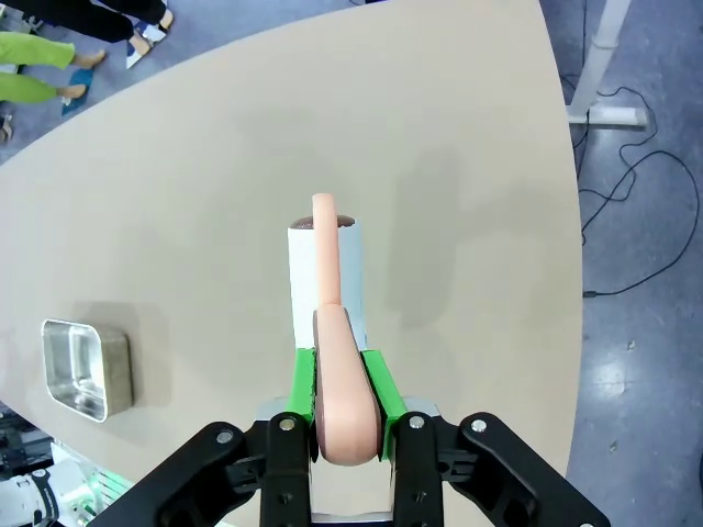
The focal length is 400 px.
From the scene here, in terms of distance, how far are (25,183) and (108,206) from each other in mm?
369

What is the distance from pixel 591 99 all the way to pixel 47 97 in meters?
2.828

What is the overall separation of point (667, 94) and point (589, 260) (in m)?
0.659

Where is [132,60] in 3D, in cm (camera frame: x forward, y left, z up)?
(173.4, 121.3, 114.6)

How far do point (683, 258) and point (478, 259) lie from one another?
1.108 m

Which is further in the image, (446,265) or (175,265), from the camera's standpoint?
(175,265)

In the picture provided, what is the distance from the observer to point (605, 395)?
1017 mm

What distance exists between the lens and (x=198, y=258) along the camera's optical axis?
1.392ft

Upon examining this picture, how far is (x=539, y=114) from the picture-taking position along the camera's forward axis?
0.306 m

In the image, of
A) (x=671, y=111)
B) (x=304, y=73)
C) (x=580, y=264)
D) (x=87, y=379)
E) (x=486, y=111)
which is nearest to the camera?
(x=580, y=264)

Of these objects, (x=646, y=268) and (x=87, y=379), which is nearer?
(x=87, y=379)

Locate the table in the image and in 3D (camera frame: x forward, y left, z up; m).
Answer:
[197,164], at (0.432, 0.183, 0.124)

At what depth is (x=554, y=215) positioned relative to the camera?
11.84 inches

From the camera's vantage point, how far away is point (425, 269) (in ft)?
1.106

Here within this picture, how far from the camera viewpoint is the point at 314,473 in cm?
36.3

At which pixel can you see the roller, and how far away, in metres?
(324,281), 0.174 metres

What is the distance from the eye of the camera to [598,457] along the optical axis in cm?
101.0

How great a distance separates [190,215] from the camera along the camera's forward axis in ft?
1.415

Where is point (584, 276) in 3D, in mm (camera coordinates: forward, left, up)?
(1051, -690, -19)
